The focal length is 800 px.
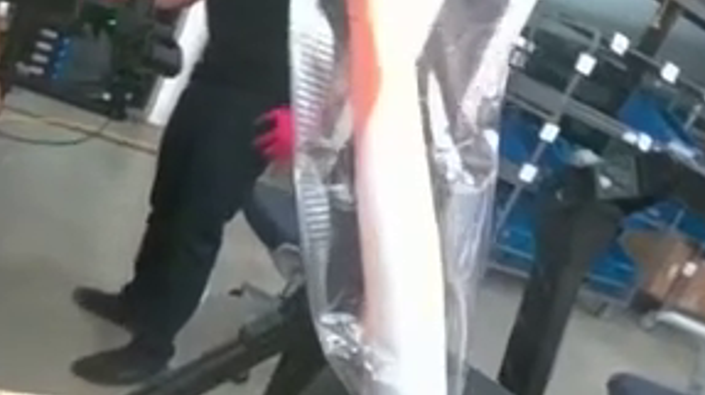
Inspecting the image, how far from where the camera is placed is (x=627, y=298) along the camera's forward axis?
18.067ft

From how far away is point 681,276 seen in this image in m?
5.496

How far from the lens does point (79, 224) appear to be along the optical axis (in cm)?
321.7

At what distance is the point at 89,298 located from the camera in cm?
267.3

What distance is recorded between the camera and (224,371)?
60.1 centimetres

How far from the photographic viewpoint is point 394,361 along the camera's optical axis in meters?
0.085

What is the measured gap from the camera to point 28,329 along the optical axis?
234.0 centimetres

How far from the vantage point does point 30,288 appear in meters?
2.581

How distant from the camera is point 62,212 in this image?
3252mm

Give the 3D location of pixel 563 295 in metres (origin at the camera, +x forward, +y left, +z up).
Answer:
(0.723, -0.190, -0.089)
